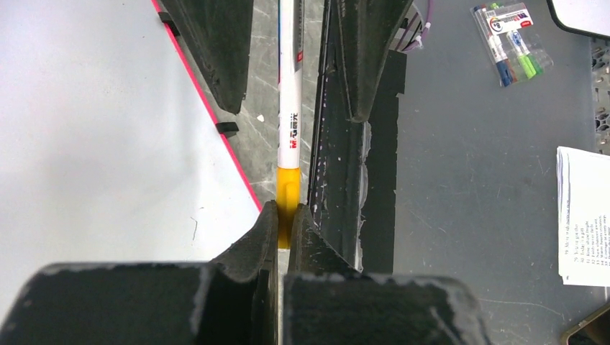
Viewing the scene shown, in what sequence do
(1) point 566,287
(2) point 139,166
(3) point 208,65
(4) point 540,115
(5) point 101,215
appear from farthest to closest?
(4) point 540,115 > (1) point 566,287 > (2) point 139,166 > (5) point 101,215 > (3) point 208,65

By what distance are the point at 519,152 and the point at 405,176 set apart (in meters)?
0.21

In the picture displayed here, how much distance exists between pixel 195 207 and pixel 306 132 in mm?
181

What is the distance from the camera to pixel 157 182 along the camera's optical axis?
0.30 m

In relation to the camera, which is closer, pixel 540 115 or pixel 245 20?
pixel 245 20

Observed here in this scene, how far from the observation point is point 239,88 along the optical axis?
135 mm

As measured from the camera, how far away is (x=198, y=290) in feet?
0.11

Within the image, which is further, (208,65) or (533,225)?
(533,225)

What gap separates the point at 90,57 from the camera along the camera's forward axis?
0.984 feet

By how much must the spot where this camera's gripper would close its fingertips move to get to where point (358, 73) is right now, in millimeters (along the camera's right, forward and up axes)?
(23, -52, 49)

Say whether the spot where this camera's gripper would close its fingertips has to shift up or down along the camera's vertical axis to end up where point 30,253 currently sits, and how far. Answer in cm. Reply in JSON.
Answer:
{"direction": "down", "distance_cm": 4.0}

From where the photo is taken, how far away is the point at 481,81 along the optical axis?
0.50 metres

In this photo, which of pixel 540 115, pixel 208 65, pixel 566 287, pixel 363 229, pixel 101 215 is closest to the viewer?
pixel 208 65

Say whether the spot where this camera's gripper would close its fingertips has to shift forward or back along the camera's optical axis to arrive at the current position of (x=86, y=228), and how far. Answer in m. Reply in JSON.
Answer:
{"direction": "forward", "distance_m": 0.100}

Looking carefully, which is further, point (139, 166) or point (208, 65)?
point (139, 166)

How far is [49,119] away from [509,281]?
60.0cm

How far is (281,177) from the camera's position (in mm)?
137

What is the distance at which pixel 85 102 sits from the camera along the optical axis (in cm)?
28.2

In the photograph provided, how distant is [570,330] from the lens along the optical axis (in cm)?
47.3

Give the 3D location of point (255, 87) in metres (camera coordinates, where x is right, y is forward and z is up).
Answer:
(-0.066, 0.419, 0.118)

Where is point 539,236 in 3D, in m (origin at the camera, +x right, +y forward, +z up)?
(0.374, 0.488, -0.099)

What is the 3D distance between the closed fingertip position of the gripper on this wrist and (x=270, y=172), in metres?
0.26

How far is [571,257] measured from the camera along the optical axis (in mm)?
494

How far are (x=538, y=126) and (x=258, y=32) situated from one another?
0.48 m

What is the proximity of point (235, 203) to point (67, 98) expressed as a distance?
18.4 cm

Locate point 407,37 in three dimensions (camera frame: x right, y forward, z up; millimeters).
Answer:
(160, 478, 212)

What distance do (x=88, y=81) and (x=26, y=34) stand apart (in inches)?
2.21
